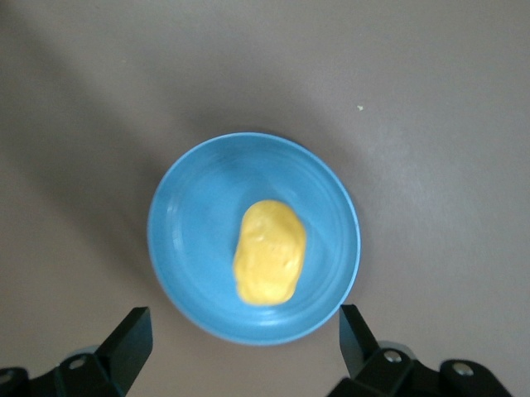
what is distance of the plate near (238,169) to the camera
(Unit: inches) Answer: 11.5 inches.
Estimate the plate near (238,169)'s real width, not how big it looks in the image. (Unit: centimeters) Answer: 19.5 centimeters.
